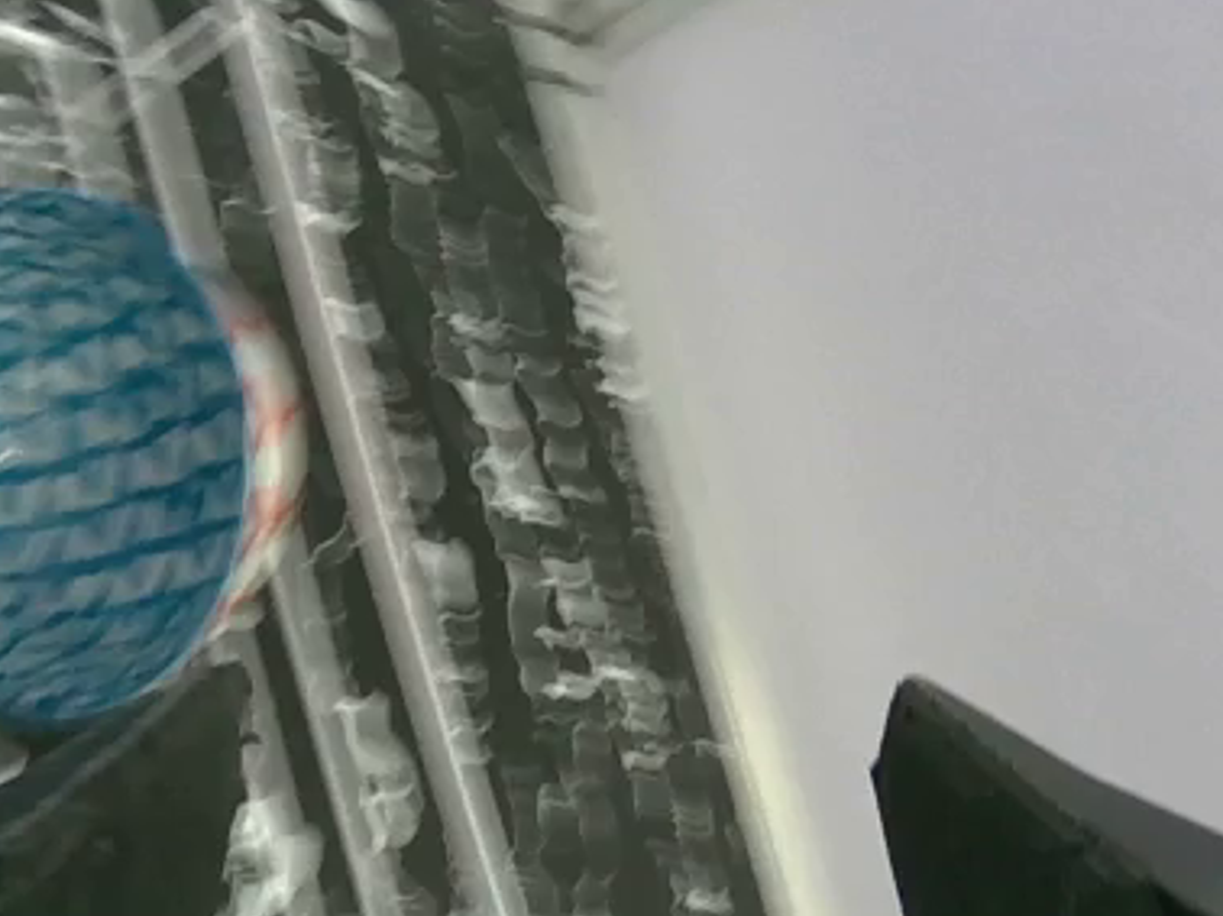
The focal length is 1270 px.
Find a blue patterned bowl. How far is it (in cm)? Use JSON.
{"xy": [69, 312], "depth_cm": 28.7}
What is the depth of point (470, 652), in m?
0.478
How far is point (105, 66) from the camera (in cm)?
41.9
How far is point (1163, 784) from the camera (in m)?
0.568
